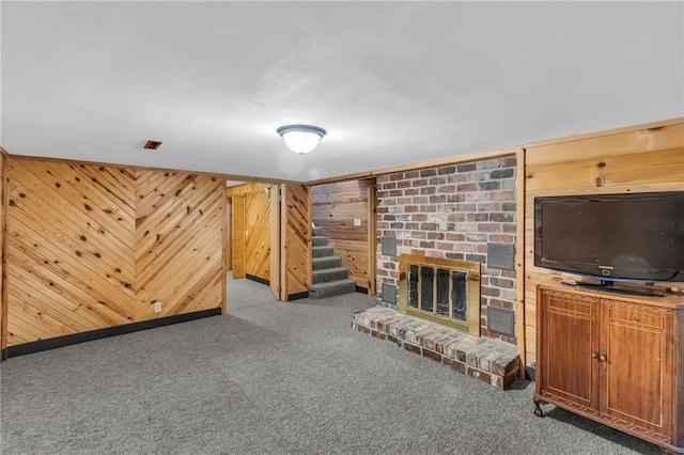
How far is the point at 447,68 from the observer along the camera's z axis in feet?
4.50

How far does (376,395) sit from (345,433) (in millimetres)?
491

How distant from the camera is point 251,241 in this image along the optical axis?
7.24 meters

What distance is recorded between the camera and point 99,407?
2.35m

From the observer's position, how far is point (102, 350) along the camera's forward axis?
3.37 m

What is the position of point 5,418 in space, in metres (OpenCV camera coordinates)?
(-2.30, 1.30, 2.23)

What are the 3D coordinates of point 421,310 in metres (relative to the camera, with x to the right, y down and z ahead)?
(0.92, 0.96, 3.75)

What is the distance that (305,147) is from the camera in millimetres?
2254

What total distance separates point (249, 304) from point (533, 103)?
4674mm

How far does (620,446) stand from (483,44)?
8.00ft

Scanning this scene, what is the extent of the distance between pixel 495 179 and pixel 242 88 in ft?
8.03

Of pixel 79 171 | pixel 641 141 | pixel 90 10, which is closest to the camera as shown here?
pixel 90 10

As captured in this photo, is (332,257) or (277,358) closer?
(277,358)

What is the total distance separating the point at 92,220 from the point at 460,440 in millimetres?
4170

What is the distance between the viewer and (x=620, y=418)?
1.96 metres

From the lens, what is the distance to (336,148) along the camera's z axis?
287 cm

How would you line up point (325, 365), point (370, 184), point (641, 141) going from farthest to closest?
1. point (370, 184)
2. point (325, 365)
3. point (641, 141)

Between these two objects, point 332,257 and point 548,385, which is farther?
point 332,257

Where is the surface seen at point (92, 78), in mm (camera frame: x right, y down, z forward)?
(-1112, -664, 1450)

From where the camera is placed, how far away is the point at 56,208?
347cm

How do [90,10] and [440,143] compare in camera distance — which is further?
[440,143]

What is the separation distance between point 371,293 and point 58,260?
4357 mm

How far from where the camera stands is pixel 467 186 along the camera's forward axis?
129 inches
